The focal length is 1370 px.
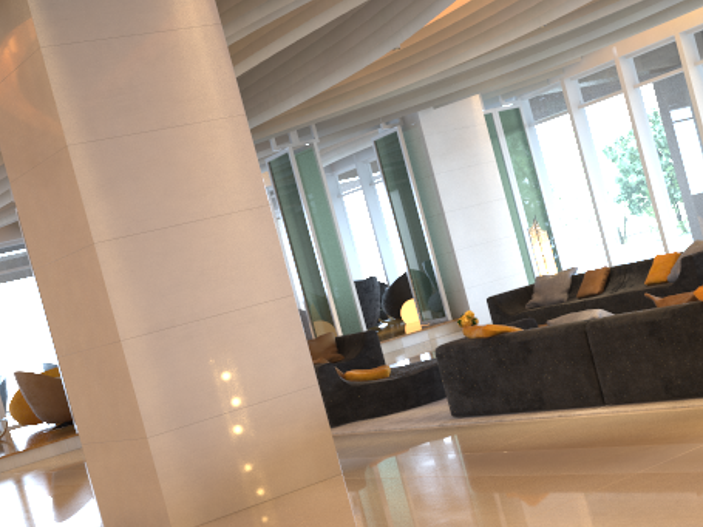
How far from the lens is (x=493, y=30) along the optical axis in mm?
16226

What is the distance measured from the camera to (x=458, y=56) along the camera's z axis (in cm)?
1711

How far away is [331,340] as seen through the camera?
16956 millimetres

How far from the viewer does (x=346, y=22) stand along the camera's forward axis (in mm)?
14476

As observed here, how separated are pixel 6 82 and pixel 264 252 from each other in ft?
6.68

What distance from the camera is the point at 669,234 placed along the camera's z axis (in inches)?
827

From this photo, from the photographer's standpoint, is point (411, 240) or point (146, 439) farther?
point (411, 240)

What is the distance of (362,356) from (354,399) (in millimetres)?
4344

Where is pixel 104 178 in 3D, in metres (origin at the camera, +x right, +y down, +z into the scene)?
(-1.53, -0.53, 8.75)

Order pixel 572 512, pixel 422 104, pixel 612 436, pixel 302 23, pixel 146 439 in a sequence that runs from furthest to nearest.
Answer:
pixel 422 104, pixel 302 23, pixel 146 439, pixel 612 436, pixel 572 512

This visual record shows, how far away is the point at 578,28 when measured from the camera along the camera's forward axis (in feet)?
59.3

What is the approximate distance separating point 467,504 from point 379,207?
70.3ft

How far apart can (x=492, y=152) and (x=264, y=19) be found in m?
11.0

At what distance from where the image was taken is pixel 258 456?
899 centimetres

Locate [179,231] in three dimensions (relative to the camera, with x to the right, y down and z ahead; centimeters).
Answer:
(-109, -21, 895)

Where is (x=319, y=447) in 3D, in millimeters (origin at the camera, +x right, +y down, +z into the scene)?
(-213, 1232, 9213)

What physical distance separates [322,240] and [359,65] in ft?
20.0

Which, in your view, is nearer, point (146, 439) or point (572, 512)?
point (572, 512)

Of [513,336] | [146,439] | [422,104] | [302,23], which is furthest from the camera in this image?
[422,104]

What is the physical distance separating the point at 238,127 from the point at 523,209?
1415cm

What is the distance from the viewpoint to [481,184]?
2201 centimetres

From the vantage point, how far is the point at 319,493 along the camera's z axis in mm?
8666
